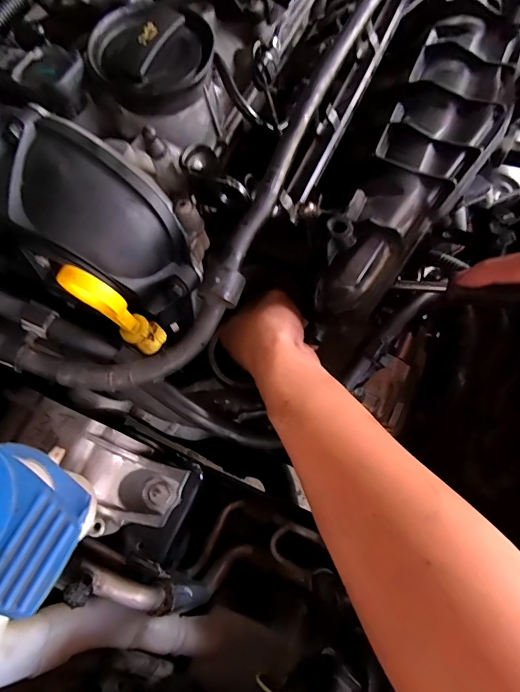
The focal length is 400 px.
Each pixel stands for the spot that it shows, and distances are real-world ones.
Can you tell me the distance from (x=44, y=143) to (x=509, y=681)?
0.344 meters

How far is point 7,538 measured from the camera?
0.158 metres

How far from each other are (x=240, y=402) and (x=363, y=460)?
0.398 ft

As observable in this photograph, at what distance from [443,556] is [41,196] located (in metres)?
0.288

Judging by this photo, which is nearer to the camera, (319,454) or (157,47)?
(319,454)

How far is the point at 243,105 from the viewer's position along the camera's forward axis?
0.311 meters

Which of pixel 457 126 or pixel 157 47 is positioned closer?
pixel 157 47

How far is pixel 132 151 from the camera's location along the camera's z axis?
287mm

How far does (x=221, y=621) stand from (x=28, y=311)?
0.325 metres

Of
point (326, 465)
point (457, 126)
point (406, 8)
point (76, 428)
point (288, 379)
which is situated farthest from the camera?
point (406, 8)

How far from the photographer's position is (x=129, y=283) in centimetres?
26.7

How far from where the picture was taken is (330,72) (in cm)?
29.7

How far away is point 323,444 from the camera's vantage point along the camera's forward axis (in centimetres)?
21.0

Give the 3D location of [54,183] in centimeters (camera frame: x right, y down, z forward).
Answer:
(-12.7, -10.0, 25.0)

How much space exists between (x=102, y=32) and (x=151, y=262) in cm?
16.5

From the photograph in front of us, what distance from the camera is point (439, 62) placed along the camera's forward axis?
1.078ft

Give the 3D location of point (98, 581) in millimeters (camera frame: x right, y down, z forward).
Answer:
(-118, 174, 285)

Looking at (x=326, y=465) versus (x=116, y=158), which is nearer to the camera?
(x=326, y=465)

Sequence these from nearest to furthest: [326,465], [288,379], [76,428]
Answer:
1. [326,465]
2. [288,379]
3. [76,428]

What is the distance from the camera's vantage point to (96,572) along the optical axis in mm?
289

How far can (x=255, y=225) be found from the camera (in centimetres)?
26.5

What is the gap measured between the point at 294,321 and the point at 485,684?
21.6cm

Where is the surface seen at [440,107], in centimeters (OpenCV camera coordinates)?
(13.5, -17.8, 31.3)
